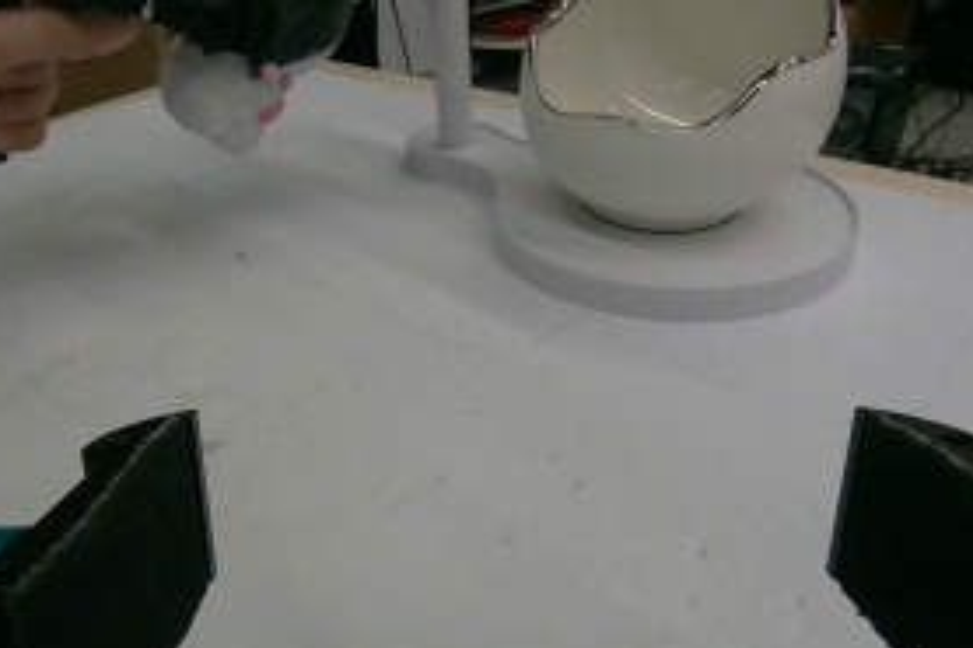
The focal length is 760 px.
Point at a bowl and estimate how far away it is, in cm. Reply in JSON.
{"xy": [680, 92], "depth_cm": 35.2}
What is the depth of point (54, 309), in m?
0.347
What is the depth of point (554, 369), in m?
0.282
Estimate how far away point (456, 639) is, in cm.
19.5
